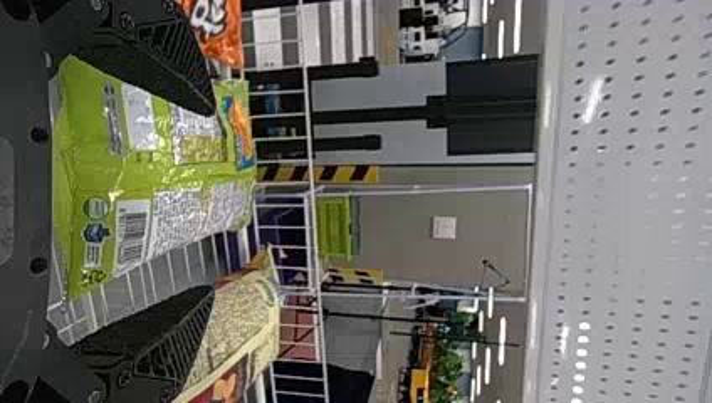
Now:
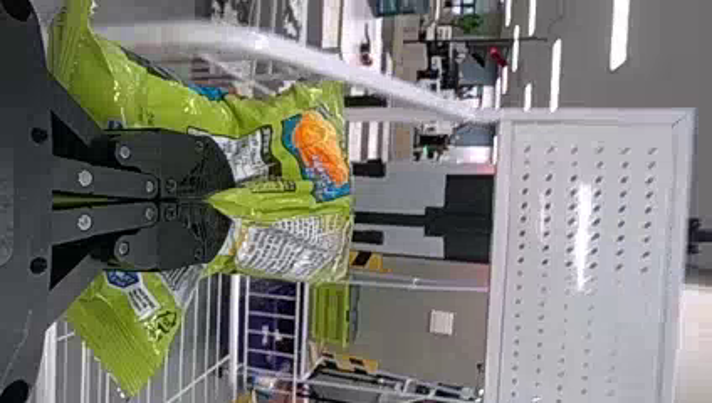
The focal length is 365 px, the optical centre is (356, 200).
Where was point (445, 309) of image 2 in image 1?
[448, 215]
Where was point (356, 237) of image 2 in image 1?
[351, 145]
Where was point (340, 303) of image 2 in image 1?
[341, 215]
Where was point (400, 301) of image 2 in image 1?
[401, 210]
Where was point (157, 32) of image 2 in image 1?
out of view
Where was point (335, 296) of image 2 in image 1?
[336, 209]
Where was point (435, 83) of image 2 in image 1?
out of view
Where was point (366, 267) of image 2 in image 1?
[365, 181]
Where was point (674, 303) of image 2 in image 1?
out of view
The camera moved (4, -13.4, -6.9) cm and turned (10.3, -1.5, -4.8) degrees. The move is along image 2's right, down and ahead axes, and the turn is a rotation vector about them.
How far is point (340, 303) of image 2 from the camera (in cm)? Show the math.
Same point in image 1: (341, 215)
Lens distortion: small
Without the rotation = (341, 215) rotated by (-10.3, 1.5, 4.8) degrees = (346, 281)
Parallax in y = 281 - 303 = -22 px
Pixels from centre = 281 - 200 = 81 px
Depth = (focal length × move down - pixels from centre × move ahead) / parallax = (365 × (-13.4) - 81 × (-6.9)) / (-22) = (-4891 - (-558.9)) / (-22) = -4332.1 / (-22) = 196.9 cm
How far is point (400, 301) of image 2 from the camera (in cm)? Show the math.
Same point in image 1: (401, 210)
Lens distortion: small
Without the rotation = (401, 210) rotated by (-10.3, 1.5, 4.8) degrees = (408, 281)
Parallax in y = 281 - 301 = -20 px
Pixels from centre = 281 - 200 = 81 px
Depth = (focal length × move down - pixels from centre × move ahead) / parallax = (365 × (-13.4) - 81 × (-6.9)) / (-20) = (-4891 - (-558.9)) / (-20) = -4332.1 / (-20) = 216.6 cm
